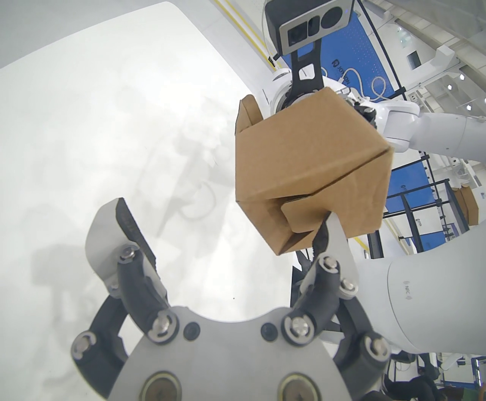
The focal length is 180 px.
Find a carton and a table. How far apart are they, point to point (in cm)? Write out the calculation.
Carton: at (308, 159), depth ≈ 9.9 cm
Table: at (95, 113), depth ≈ 23.8 cm
Offset in the image plane ≈ 24.9 cm
Depth offset = 23.8 - 9.9 = 13.9 cm
Straight-line distance = sqrt(offset in the image plane^2 + depth offset^2) = sqrt(24.9^2 + 13.9^2) = 28.5 cm
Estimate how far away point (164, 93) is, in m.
0.329
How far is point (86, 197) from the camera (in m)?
0.205
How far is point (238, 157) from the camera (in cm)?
13.0
